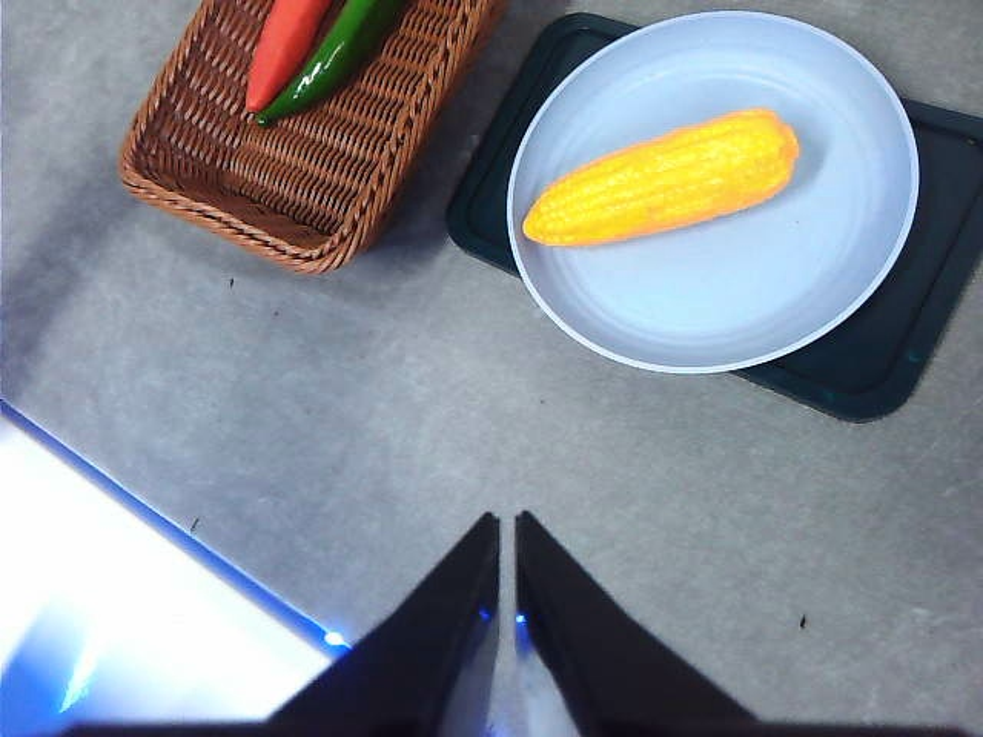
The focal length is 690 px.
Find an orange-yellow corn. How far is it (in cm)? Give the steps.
Position in the image: (664, 177)
Endpoints: (523, 227), (797, 142)
Apparent size = sqrt((797 - 523)^2 + (227 - 142)^2) = 287 px
Actual size ≈ 13.7 cm
Distance = focal length * actual size / apparent size = 690 * 13.7 / 287 = 32.9 cm
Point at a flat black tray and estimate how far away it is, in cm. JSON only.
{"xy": [860, 370], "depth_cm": 33.0}
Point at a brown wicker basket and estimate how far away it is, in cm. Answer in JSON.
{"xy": [298, 171], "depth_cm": 45.0}
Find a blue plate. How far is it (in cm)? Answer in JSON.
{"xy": [736, 292], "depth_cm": 35.3}
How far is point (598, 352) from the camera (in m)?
0.377
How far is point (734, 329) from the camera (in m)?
0.347
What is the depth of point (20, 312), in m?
0.521
